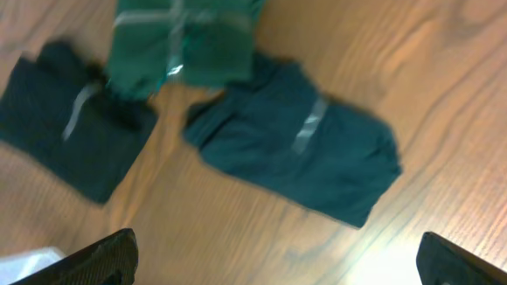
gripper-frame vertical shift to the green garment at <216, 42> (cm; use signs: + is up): 5.1
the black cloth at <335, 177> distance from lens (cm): 29.2
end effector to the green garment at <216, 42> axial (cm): 24.6
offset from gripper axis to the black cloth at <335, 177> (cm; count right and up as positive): (5.8, -7.6)
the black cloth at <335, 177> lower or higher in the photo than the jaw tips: higher
